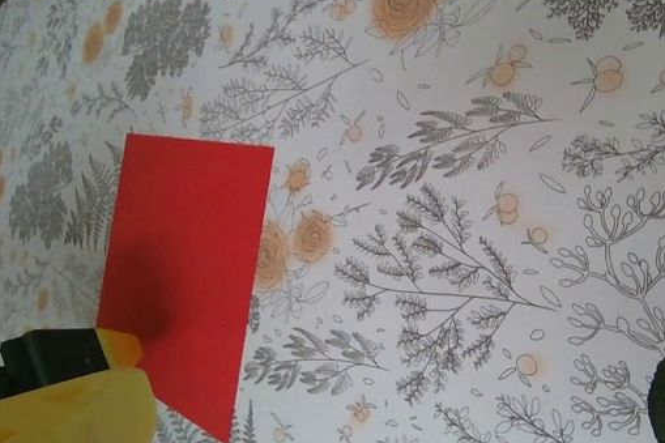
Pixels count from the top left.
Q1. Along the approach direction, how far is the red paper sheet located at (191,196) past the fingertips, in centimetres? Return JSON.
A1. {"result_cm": 26.2}

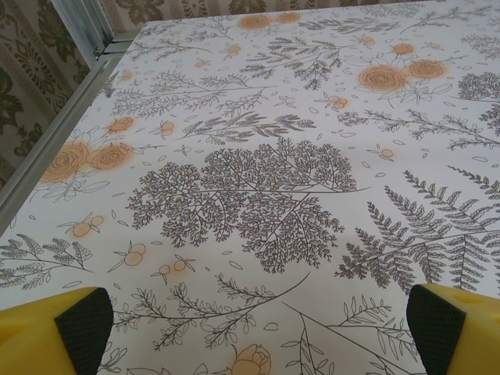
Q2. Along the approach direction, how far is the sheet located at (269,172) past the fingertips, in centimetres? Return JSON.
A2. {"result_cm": 13.1}

